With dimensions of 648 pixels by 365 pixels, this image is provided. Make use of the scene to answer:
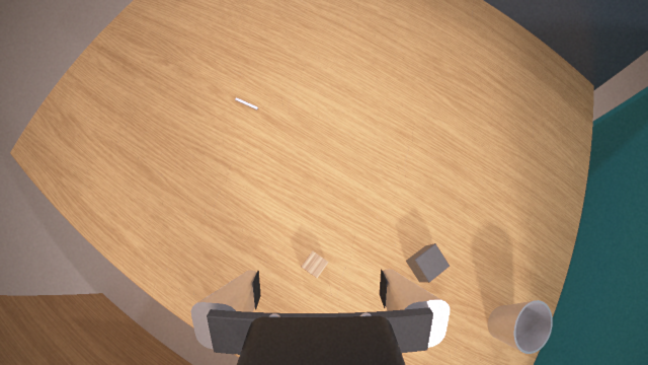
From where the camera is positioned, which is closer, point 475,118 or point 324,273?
point 324,273

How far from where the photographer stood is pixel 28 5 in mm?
1318

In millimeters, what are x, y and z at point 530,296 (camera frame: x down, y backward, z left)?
(183, -421, -331)

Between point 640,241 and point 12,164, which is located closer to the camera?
point 640,241

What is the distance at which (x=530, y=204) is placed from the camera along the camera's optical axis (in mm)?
464

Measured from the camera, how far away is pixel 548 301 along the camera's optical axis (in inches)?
16.57

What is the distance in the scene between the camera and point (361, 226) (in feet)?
1.403

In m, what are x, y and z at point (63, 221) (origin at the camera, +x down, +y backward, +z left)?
(0.161, -1.020, 1.080)

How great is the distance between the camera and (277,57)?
1.606 feet

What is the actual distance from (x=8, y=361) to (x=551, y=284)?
3.303ft

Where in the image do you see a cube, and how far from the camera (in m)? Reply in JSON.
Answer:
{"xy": [427, 263], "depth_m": 0.386}

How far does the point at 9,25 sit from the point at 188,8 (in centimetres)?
219.8

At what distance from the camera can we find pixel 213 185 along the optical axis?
42.3cm

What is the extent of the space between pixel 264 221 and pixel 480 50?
51.2 centimetres

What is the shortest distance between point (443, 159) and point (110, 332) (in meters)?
1.021

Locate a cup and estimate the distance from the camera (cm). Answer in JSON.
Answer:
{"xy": [528, 325], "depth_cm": 37.2}

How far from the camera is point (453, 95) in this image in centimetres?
50.4

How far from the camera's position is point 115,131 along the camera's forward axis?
0.429 metres

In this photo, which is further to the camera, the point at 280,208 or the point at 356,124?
the point at 356,124

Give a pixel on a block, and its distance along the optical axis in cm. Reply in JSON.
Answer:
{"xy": [314, 265], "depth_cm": 38.4}
